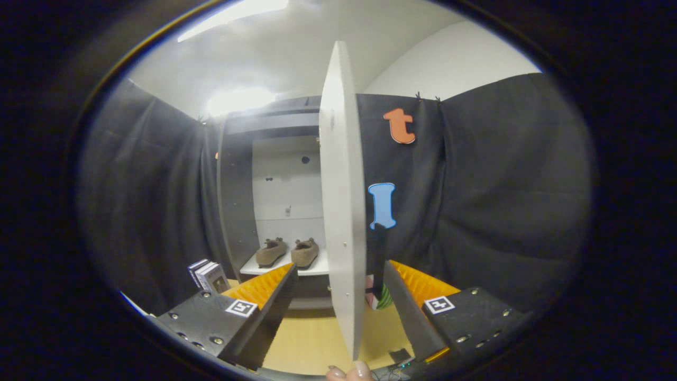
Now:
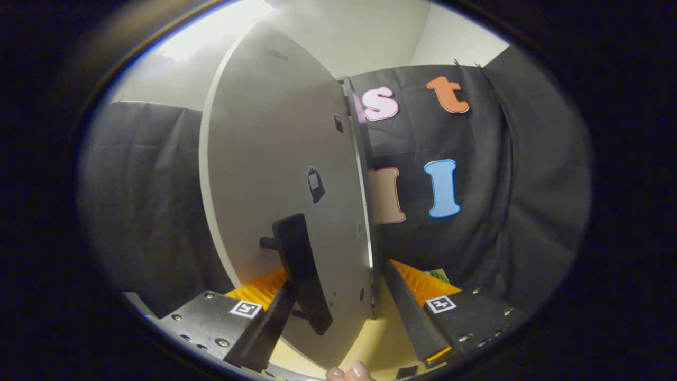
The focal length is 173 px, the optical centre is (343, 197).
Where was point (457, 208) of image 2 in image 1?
[393, 222]
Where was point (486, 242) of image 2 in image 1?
[420, 250]
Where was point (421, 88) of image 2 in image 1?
[378, 118]
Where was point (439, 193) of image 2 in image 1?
[379, 210]
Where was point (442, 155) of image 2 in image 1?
[384, 178]
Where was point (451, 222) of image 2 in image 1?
[388, 234]
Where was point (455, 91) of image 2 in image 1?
[407, 123]
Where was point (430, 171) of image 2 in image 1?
[373, 191]
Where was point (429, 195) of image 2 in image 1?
[370, 211]
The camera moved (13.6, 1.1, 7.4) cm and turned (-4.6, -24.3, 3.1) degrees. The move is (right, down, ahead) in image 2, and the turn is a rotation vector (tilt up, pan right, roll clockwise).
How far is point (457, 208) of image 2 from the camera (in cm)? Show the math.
Same point in image 1: (393, 222)
Lens distortion: too large to triangulate
Depth by eye ≈ 72.2 cm
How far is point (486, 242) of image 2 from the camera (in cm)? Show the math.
Same point in image 1: (420, 250)
Lens distortion: too large to triangulate
Depth by eye ≈ 67.4 cm
